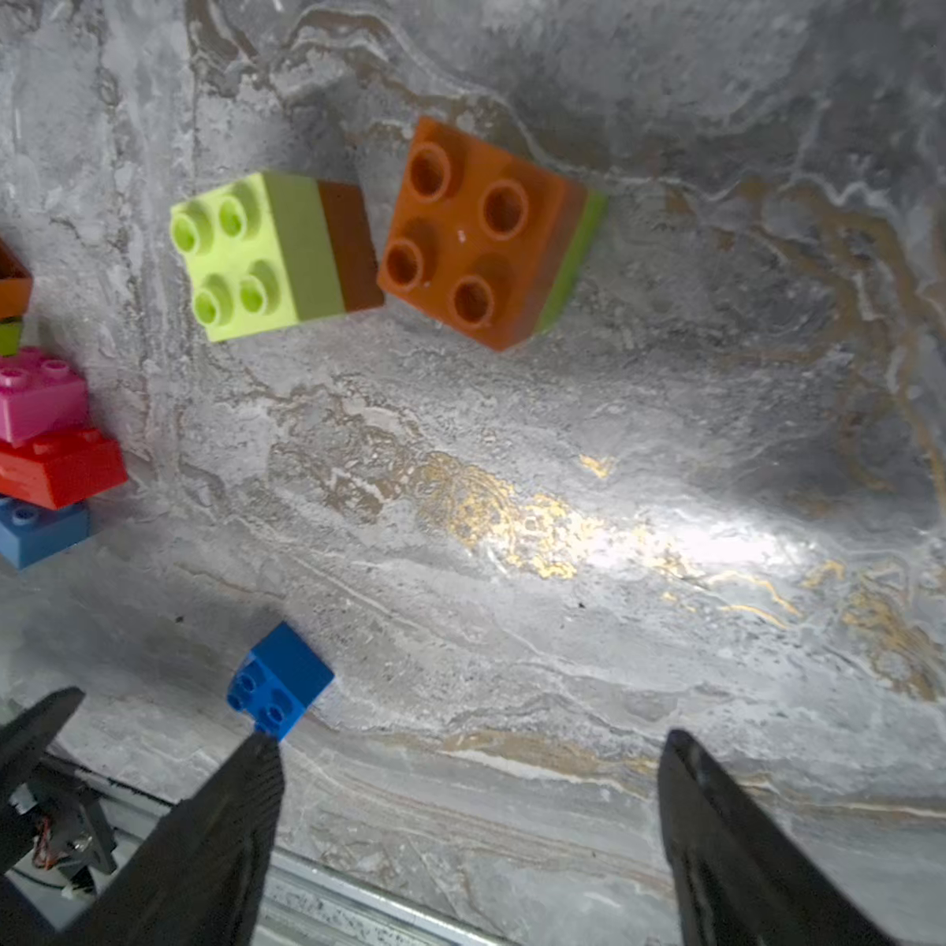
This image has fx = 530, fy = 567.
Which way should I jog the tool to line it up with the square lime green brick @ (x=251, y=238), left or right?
left
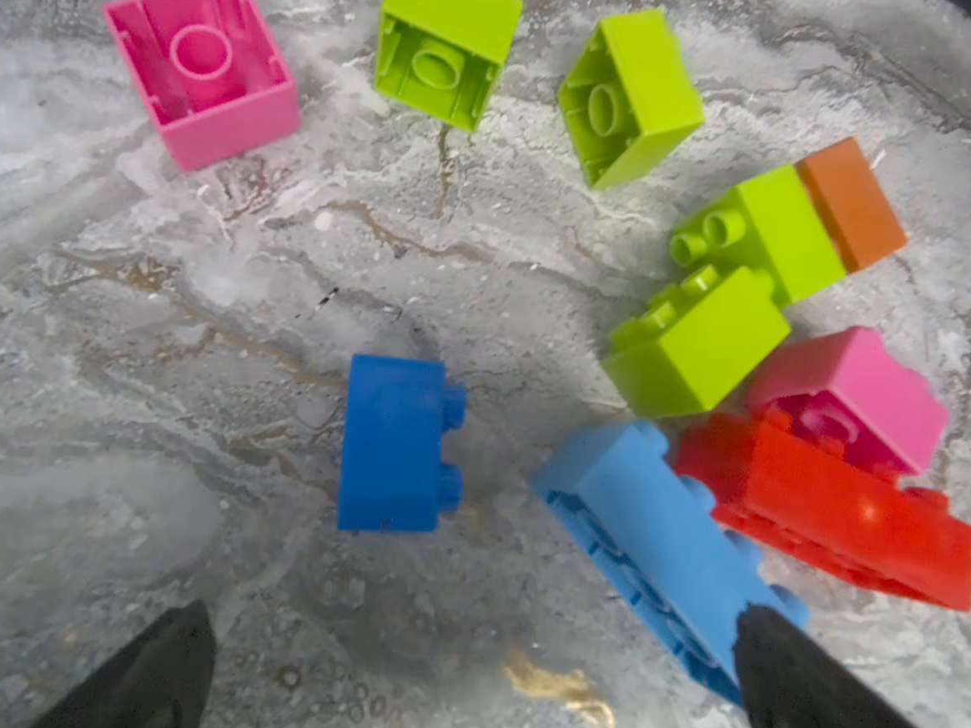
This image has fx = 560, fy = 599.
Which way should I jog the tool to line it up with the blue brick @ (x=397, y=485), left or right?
left
